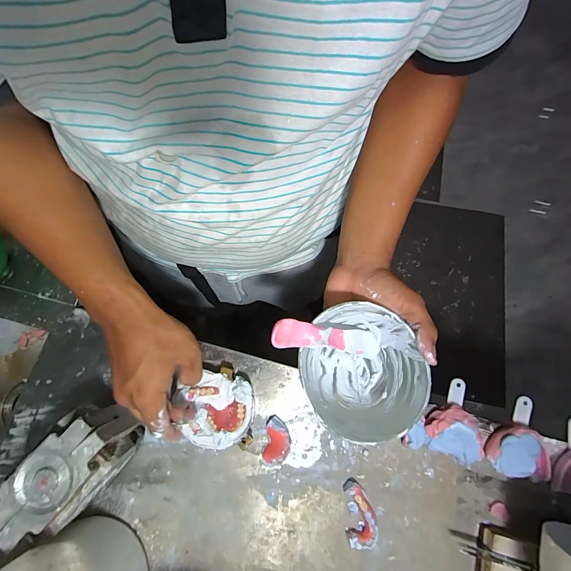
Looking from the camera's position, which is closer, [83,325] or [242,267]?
[242,267]

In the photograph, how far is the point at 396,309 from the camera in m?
0.320

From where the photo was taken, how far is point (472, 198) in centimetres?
150.8

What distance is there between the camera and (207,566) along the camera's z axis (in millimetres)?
379

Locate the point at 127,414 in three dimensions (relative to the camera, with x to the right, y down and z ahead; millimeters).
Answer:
(-199, 161, 378)

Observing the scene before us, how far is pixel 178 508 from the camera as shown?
396mm

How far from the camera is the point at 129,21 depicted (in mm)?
160

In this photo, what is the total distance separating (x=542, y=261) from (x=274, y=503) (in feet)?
5.498

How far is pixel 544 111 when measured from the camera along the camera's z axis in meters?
1.641

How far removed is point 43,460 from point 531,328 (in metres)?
1.707

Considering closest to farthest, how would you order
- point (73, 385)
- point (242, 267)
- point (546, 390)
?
point (242, 267), point (73, 385), point (546, 390)

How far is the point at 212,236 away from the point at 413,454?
0.383m

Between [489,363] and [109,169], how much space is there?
56.56 inches

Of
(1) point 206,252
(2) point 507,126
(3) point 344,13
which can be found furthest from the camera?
(2) point 507,126

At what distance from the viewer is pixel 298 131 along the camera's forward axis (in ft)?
0.735

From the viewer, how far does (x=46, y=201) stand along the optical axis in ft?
0.937

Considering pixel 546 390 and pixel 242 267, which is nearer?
pixel 242 267

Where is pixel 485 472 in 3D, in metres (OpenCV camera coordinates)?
(0.258, 0.242, 0.408)

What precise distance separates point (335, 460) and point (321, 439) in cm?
3.0

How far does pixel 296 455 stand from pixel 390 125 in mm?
427

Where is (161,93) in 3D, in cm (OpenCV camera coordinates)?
(-8.6, -13.3, 20.3)

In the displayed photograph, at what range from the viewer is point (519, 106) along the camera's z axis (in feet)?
5.548

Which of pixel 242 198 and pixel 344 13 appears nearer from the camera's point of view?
pixel 344 13
